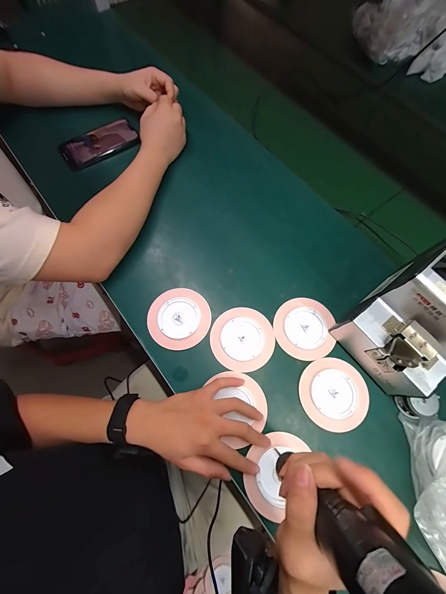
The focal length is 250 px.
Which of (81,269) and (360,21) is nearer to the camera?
(81,269)

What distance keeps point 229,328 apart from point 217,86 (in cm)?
115.7

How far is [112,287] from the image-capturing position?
1.396 ft

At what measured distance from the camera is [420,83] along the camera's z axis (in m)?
0.650

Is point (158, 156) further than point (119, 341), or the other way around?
point (119, 341)

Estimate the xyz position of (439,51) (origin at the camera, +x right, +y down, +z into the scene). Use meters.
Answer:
(0.536, -0.606, 0.608)

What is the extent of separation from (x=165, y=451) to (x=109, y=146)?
0.579 meters

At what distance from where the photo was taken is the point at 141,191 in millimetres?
445

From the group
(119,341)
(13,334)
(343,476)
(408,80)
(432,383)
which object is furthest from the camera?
(119,341)

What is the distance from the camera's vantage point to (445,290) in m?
0.273

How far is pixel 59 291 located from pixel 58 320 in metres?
0.069

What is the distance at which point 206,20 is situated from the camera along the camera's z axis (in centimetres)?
89.7

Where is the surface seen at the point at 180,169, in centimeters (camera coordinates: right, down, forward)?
(-8.6, -25.7, 49.6)

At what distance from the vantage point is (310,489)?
0.609ft

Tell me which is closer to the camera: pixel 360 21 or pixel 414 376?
pixel 414 376

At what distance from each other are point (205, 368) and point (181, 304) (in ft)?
0.361

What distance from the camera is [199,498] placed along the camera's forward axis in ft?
1.541

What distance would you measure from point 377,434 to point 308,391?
110 millimetres

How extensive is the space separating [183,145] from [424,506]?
667 mm

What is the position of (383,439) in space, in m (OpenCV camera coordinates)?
(0.231, 0.205, 0.355)

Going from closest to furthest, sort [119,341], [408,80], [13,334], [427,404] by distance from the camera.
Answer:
[427,404], [13,334], [408,80], [119,341]

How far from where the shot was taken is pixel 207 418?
0.323 metres

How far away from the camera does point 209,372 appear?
0.380m
